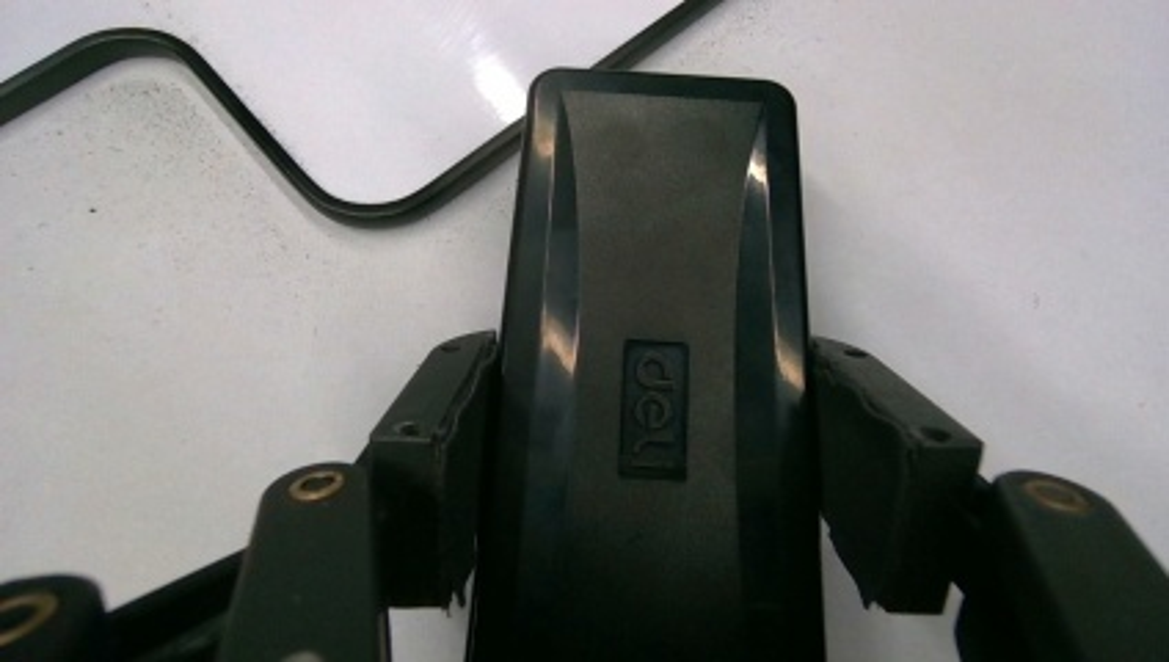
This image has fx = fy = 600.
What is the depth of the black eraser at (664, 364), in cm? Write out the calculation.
Real span ≈ 4.1 cm
Endpoints: (503, 364), (803, 364)
Span in the image = 803 - 503 = 300 px
Distance = focal length · real span / span in the image = 600 · 4.1 / 300 = 8.2 cm
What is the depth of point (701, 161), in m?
0.088
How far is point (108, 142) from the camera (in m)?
0.133
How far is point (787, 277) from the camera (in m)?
0.084
